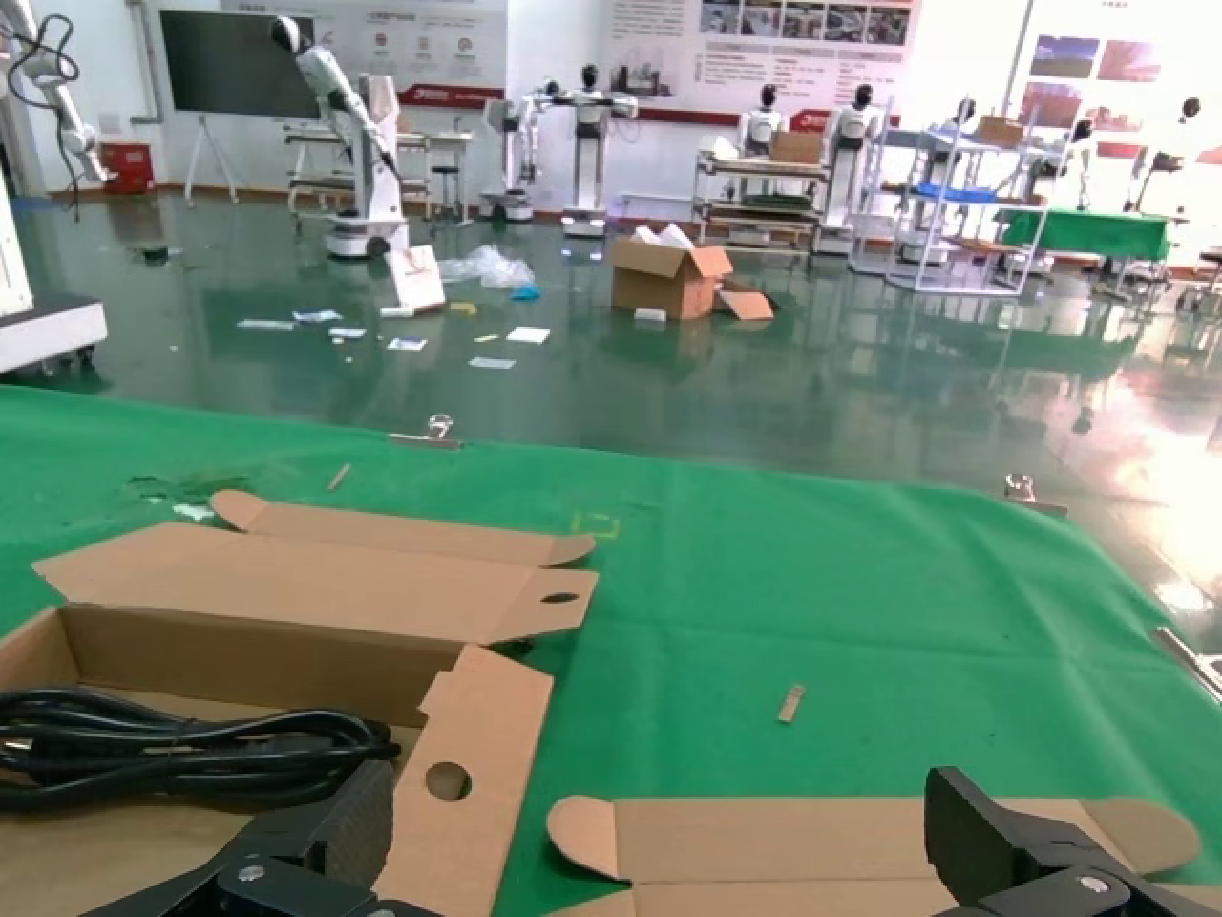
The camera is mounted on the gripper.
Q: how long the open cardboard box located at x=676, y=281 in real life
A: It comes to about 20.9 in.
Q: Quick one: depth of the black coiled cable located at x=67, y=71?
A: I'd estimate 89.6 in.
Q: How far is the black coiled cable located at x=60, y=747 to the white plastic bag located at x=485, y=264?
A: Best guess: 167.6 in.
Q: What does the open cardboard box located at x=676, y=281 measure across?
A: I'd estimate 12.7 in.
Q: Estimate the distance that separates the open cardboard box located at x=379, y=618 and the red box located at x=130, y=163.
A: I'd say 212.1 in.
